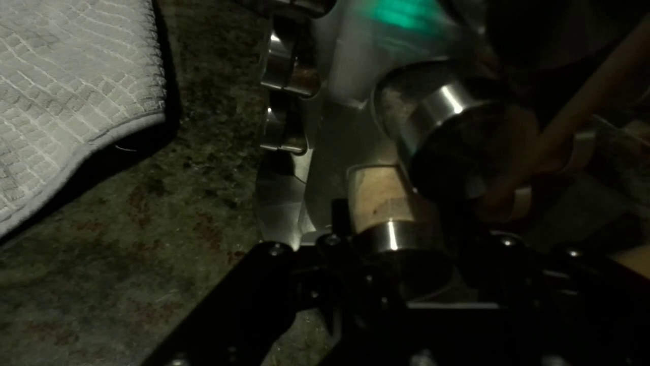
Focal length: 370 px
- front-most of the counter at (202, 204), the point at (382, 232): point at (382, 232)
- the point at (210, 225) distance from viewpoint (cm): 29
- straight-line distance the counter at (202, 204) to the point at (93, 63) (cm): 18
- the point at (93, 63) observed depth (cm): 34
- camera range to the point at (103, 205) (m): 0.29
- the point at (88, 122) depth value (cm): 30
